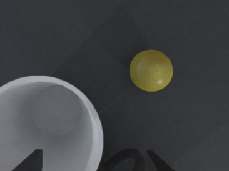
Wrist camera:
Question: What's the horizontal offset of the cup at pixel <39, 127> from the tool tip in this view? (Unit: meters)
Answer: Left by 0.055 m

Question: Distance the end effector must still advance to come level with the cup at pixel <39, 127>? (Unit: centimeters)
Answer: 10.2 cm

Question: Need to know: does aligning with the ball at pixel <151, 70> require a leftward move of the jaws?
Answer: No

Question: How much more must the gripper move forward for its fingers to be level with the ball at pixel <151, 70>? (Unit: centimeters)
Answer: 7.2 cm

